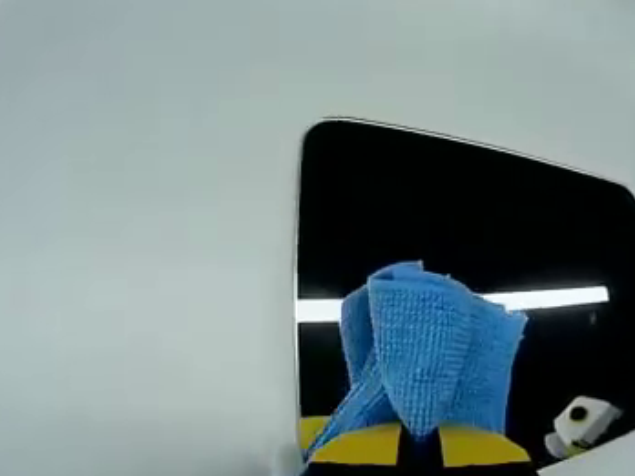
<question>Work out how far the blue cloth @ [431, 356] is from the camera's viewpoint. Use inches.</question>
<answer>The blue cloth @ [431, 356] sits about 4.5 in away.</answer>
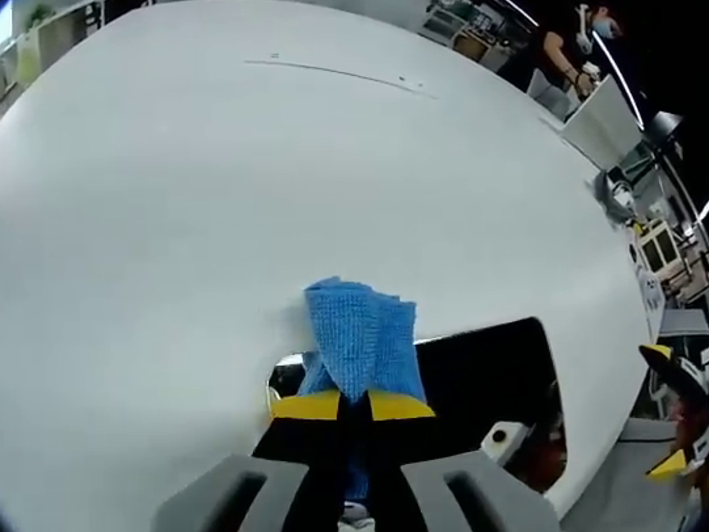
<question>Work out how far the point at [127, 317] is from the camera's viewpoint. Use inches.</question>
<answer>The point at [127, 317] sits about 4.4 in away.</answer>
